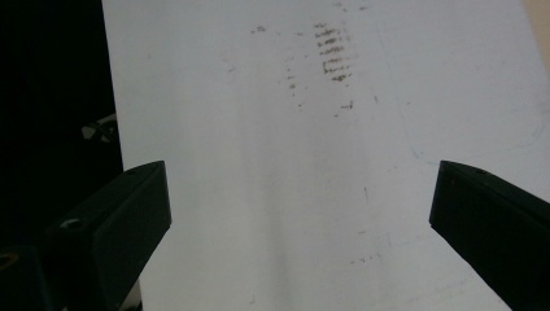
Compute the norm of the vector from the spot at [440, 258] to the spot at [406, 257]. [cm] 3.8 centimeters
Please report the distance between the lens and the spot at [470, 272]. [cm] 29.9 centimeters
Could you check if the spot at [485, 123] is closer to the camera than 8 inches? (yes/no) no
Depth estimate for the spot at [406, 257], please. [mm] 294 millimeters
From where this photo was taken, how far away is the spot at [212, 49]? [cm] 30.4 centimeters
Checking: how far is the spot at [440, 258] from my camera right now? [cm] 29.8 centimeters
